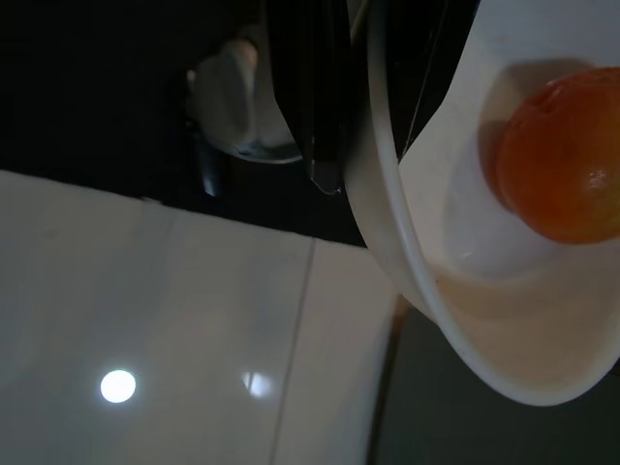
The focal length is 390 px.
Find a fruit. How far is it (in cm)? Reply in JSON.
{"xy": [562, 160], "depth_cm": 11.7}
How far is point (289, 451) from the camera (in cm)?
68.5
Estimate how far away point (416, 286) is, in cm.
7.3
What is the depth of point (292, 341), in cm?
66.9
